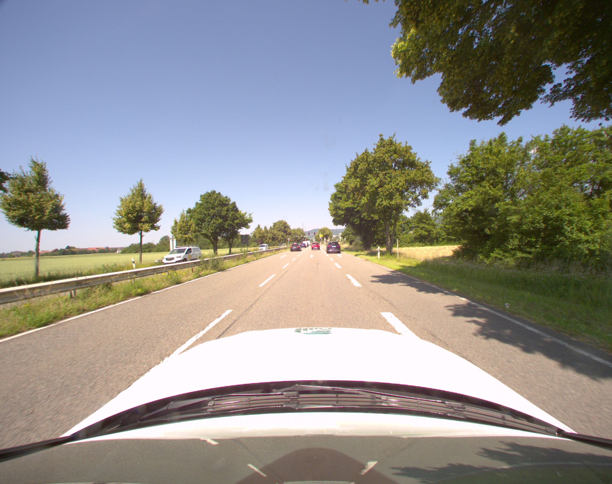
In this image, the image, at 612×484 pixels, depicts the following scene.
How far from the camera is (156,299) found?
6.53 meters

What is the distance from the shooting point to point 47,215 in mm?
17166

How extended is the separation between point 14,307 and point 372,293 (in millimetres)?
8943

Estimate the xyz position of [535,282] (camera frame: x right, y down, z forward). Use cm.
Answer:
(627, 114, 638)

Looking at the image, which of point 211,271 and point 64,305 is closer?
point 64,305

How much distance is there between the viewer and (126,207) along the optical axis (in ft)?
87.3

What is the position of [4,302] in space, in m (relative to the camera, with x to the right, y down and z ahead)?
(-6.21, 1.23, 4.65)

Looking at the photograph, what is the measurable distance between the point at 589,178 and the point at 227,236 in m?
52.2

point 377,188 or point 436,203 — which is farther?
point 436,203

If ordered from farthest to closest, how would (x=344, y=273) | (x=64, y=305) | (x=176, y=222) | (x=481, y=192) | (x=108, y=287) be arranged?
(x=176, y=222) → (x=481, y=192) → (x=344, y=273) → (x=108, y=287) → (x=64, y=305)

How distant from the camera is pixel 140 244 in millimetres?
28480

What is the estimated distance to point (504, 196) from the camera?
15.5 m

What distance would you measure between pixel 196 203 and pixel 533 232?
166 ft

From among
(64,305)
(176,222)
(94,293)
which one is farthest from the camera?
(176,222)

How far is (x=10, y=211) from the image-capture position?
682 inches

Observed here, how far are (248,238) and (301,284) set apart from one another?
5183 centimetres

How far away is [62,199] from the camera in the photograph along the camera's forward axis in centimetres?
1841

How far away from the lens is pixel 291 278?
9743 mm

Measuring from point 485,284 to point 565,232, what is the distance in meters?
9.57

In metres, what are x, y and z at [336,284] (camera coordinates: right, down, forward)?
(0.96, 1.57, 8.32)

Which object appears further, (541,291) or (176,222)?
(176,222)

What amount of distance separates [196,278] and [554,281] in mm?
12509

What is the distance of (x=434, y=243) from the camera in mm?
64906
